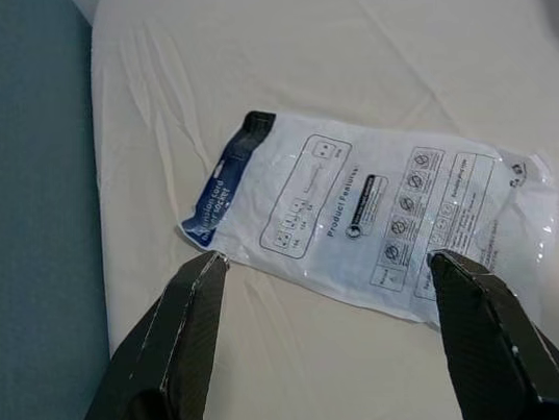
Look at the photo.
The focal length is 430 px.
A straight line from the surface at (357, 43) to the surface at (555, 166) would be 25.3 centimeters long.
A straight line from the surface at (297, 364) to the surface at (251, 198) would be 16.6 centimeters long.
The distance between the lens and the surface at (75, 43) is 62.8 centimeters.
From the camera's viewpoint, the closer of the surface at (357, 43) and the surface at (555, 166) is the surface at (555, 166).
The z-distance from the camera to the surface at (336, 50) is 49.7 centimeters.
